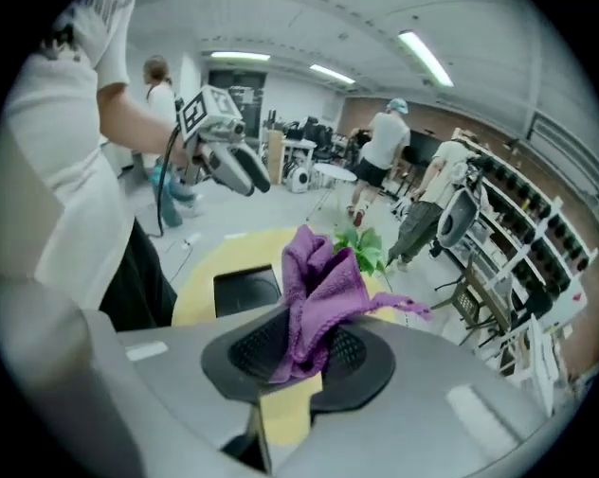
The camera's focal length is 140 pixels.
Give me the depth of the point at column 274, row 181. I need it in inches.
94.4 inches.
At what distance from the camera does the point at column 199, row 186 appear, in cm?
224.2 centimeters.
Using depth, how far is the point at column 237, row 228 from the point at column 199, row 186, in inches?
60.5 inches.
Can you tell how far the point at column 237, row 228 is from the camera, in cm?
159.3 centimeters.
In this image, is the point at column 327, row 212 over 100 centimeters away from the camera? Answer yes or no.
Yes.
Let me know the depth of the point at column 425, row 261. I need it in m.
1.522 meters.
